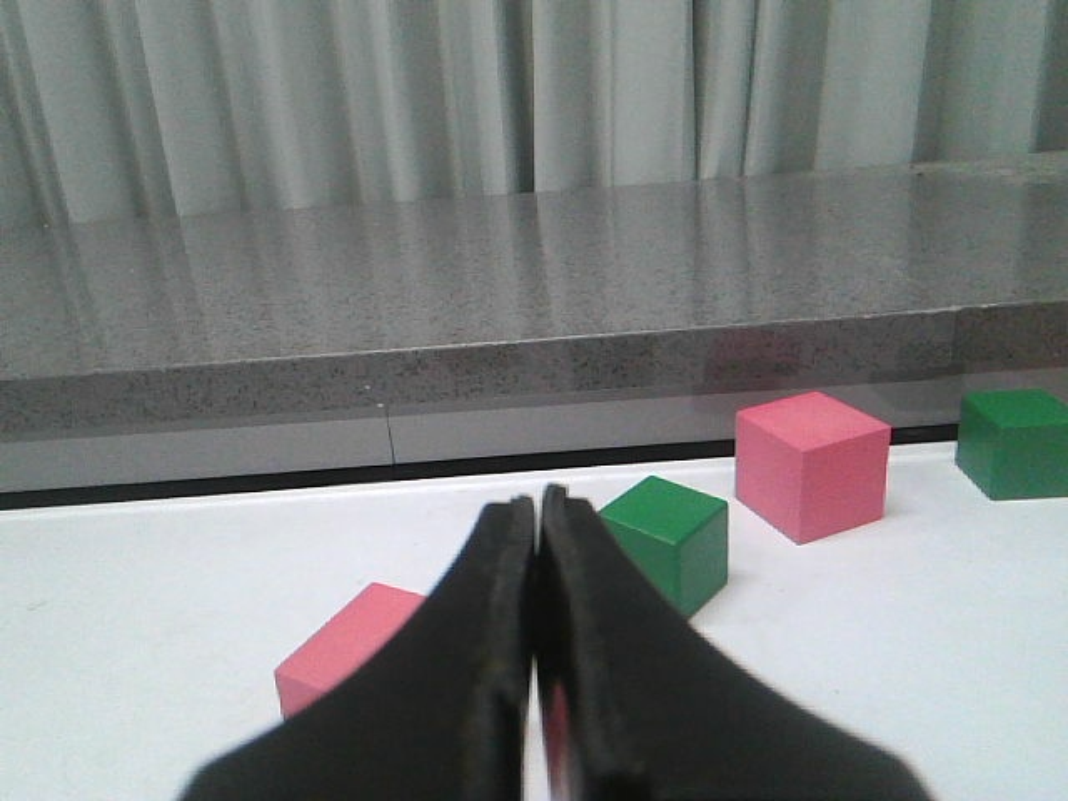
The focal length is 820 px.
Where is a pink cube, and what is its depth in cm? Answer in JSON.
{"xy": [810, 458], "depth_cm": 43.9}
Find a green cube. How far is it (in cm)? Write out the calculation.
Pixel: (670, 526)
Endpoints: (635, 485), (725, 580)
Span in the image = √((725 − 635)² + (580 − 485)²) = 131 px
True span ≈ 6.5 cm
Distance from the camera = focal length × true span / span in the image = 820 × 6.5 / 131 = 40.7 cm
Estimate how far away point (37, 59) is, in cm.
109.0
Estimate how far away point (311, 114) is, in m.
1.098
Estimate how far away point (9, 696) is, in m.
0.396
